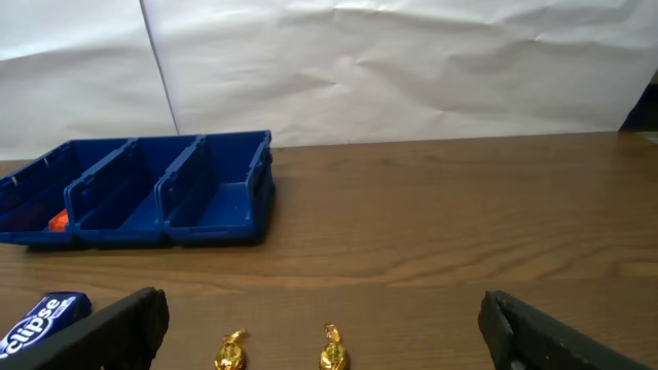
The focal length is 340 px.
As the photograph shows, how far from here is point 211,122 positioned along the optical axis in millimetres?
586

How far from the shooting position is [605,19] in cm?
51.6

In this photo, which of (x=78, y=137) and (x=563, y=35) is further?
(x=78, y=137)

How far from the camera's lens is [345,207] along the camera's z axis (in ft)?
1.46

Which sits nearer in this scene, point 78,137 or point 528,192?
point 528,192

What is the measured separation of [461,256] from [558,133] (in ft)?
1.39

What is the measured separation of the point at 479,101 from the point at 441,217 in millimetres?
280

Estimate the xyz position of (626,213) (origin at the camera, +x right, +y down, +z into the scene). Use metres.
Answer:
(0.360, 0.030, 0.402)

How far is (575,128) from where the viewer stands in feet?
2.00

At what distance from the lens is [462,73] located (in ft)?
1.82

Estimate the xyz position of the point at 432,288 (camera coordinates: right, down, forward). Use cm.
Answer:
(10.0, 9.5, 31.8)

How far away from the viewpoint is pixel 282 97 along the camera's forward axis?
1.853ft

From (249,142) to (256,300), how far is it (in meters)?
0.24

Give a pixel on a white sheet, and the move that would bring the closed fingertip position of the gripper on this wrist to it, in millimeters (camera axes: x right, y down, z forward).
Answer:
(411, 62), offset (136, -234, 443)

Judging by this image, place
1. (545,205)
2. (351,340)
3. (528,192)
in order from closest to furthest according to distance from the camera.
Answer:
(351,340) → (545,205) → (528,192)

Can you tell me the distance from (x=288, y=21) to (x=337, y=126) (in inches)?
7.38

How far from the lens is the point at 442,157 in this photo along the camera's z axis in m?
0.56

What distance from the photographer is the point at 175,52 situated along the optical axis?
527 millimetres
